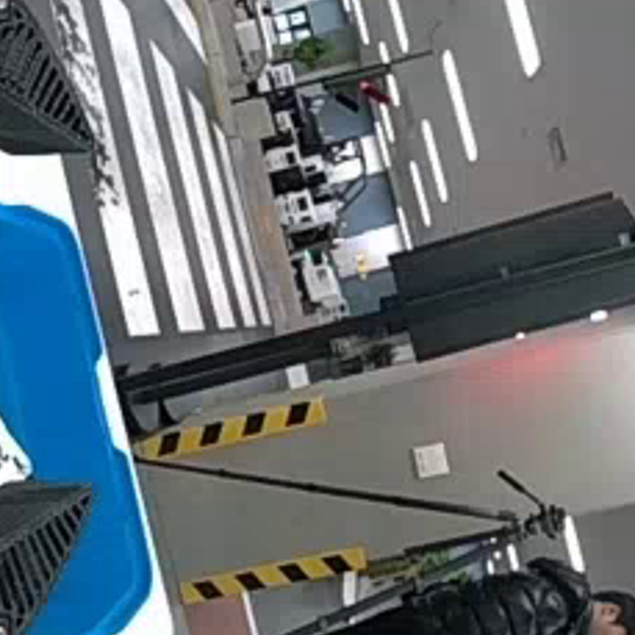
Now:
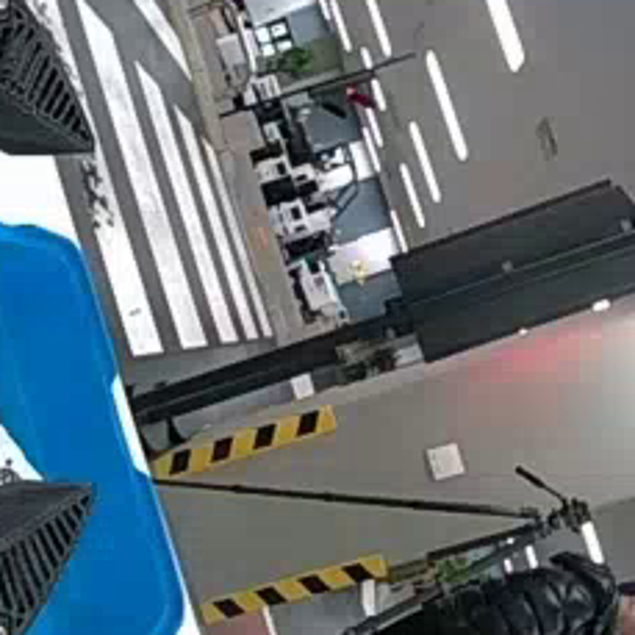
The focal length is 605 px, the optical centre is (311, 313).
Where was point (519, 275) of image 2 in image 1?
[515, 281]
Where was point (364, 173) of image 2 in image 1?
[374, 167]
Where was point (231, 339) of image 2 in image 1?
[229, 325]
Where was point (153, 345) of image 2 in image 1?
[151, 326]
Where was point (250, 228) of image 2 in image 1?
[256, 216]
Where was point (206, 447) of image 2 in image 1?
[196, 431]
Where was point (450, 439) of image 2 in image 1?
[438, 439]
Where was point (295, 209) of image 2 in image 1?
[302, 199]
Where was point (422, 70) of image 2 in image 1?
[438, 69]
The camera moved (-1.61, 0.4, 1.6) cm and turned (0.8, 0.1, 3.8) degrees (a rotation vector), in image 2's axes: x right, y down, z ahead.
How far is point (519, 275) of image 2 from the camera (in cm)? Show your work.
In image 1: (515, 281)
Lens distortion: small
Without the rotation = (515, 281) rotated by (-0.8, -0.1, -3.8) degrees = (511, 276)
Shift in x = 511 − 519 = -8 px, too small to triangulate
Depth by eye ≈ 169.7 cm
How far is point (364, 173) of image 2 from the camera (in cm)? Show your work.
In image 1: (374, 167)
Lens distortion: small
Without the rotation = (374, 167) rotated by (-0.8, -0.1, -3.8) degrees = (363, 172)
Shift in x = 363 − 364 = -1 px, too small to triangulate
Depth by eye ≈ 988.0 cm
